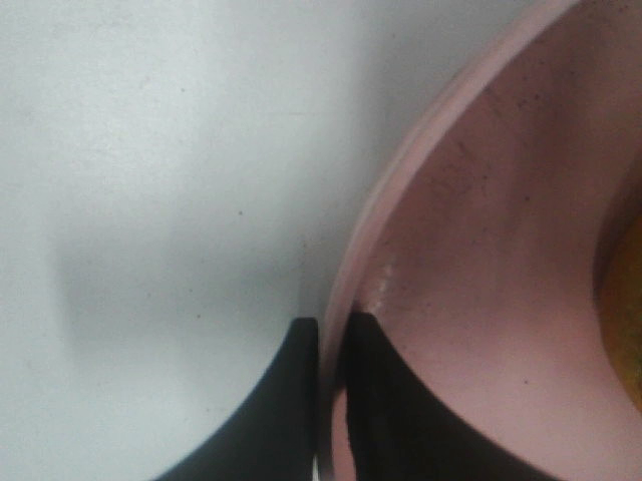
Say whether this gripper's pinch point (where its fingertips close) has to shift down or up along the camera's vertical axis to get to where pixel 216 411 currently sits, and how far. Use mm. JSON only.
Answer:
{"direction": "down", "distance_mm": 21}

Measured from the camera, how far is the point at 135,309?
12.7cm

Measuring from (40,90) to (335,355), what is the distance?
83mm

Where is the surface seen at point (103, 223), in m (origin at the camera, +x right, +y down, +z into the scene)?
(-0.051, 0.000, 0.119)

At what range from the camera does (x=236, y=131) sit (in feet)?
0.38

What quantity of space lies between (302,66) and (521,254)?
0.07m

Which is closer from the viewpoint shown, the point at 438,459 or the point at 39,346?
the point at 438,459

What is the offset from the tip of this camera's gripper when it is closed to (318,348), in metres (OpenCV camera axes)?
(-0.001, -0.005, -0.018)

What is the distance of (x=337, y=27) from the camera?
4.31 inches

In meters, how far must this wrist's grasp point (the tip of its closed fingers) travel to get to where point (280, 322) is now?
0.02

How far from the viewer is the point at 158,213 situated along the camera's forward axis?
0.12 m

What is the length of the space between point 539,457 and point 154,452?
11.0cm

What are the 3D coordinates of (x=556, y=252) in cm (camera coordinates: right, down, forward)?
(5.8, 0.7, 12.6)

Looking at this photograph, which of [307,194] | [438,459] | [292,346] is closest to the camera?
[438,459]

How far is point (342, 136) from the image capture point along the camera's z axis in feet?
0.39

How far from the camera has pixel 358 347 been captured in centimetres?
9.9

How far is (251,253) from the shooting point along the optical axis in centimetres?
12.5

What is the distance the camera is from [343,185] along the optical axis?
0.12 meters

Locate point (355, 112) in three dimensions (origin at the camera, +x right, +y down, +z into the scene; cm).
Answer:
(0.8, -2.5, 11.6)

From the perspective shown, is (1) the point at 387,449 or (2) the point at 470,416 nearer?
(1) the point at 387,449

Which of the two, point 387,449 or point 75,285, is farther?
point 75,285

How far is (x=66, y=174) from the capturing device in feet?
0.38

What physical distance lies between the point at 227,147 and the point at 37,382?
0.08 metres

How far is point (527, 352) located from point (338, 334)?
0.06 m

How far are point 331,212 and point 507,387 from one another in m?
0.07

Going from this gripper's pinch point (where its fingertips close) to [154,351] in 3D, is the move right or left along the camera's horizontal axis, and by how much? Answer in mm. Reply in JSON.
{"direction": "left", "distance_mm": 44}

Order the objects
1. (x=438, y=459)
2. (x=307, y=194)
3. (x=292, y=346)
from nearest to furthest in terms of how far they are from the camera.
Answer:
(x=438, y=459) < (x=292, y=346) < (x=307, y=194)
